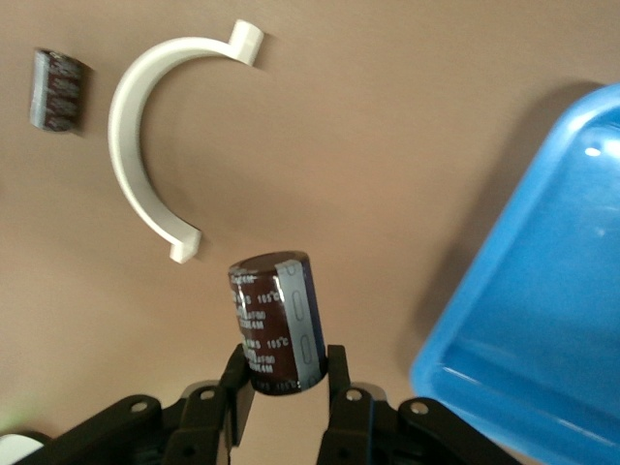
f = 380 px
Question: In this picture, how far from the camera is point column 293, row 109, in inches?
Answer: 11.2 inches

Question: I want to know how far point column 482, row 24 is from the camera. I need it in inches.
Answer: 9.3 inches

Question: What's the z-distance of point column 75, row 280 from the camera, in inches?
Answer: 15.8 inches

Question: what depth is point column 480, row 196 at
I need it in inches.
Answer: 10.6 inches

